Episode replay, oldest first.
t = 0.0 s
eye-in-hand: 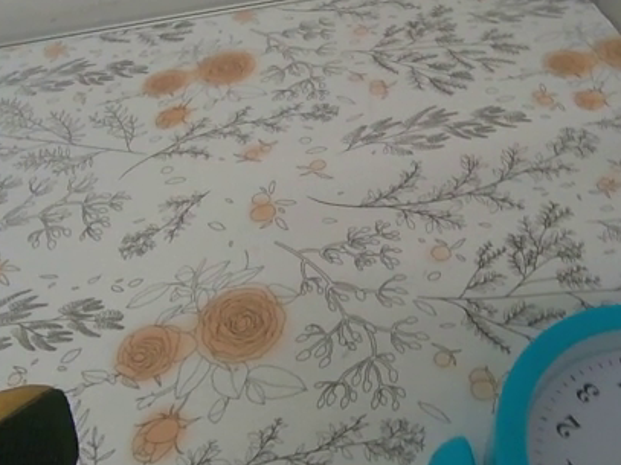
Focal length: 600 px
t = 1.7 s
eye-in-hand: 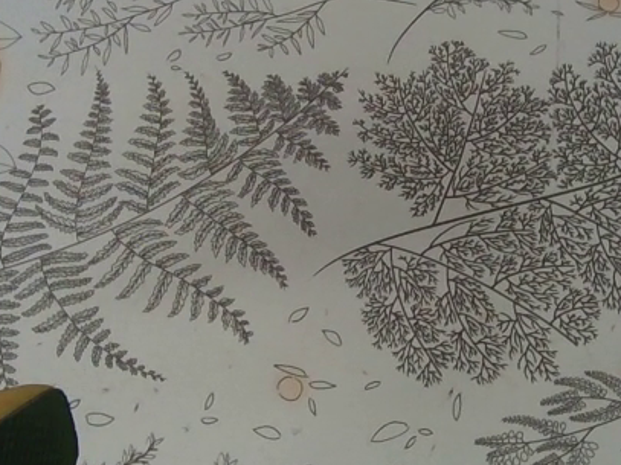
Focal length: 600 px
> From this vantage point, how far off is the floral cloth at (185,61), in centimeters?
20.2 cm.
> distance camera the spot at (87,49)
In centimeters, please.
20.8 cm.
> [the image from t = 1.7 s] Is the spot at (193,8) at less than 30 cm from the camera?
Yes.
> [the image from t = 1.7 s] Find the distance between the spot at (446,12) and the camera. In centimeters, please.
19.1 cm.
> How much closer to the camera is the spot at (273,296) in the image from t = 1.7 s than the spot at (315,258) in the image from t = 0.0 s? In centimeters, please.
10.4 cm.
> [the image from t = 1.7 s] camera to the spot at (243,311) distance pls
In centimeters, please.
18.9 cm.
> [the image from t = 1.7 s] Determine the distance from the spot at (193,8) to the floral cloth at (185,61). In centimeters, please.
1.9 cm.
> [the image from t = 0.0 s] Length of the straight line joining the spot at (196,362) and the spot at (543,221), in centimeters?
17.4 cm.
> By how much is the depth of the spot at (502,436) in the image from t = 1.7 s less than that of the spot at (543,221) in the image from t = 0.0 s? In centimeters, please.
11.2 cm.
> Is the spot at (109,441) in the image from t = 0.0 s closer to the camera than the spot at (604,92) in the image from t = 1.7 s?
No.
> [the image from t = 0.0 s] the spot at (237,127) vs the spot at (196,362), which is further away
The spot at (237,127).
